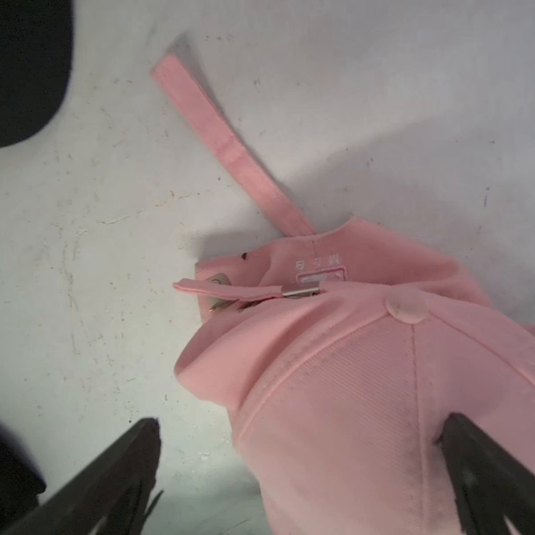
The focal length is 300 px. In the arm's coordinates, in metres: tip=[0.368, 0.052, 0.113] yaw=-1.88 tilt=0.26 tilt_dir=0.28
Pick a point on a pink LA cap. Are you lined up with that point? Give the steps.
Pink LA cap: at (340, 374)
Where the gripper would land: (304, 411)
Error right in the image: about 0.012 m
Error up in the image: about 0.012 m
Image right, in the arm's axes = (cos(yaw), sin(yaw)) = (cos(-1.88), sin(-1.88)) = (-0.304, -0.953)
Image up, in the arm's axes = (-sin(yaw), cos(yaw)) = (0.953, -0.304)
Move = error right * image right + error up * image up = 0.012 * (-0.304, -0.953) + 0.012 * (0.953, -0.304) = (0.008, -0.015) m
Target = tip + move = (0.368, 0.052) + (0.008, -0.015) = (0.376, 0.037) m
Distance to move = sqrt(0.008^2 + (-0.015)^2) = 0.017 m
Lined up (within 0.02 m)? 0.017 < 0.02, so yes
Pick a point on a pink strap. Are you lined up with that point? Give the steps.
Pink strap: at (170, 75)
Where the gripper would land: (304, 411)
Error right in the image: about -0.089 m
Error up in the image: about 0.126 m
Image right, in the arm's axes = (cos(yaw), sin(yaw)) = (cos(-1.88), sin(-1.88)) = (-0.304, -0.953)
Image up, in the arm's axes = (-sin(yaw), cos(yaw)) = (0.953, -0.304)
Move = error right * image right + error up * image up = -0.089 * (-0.304, -0.953) + 0.126 * (0.953, -0.304) = (0.147, 0.047) m
Target = tip + move = (0.368, 0.052) + (0.147, 0.047) = (0.515, 0.099) m
Distance to move = sqrt(0.147^2 + 0.047^2) = 0.154 m
Lined up (within 0.02 m)? 0.154 >= 0.02, so no
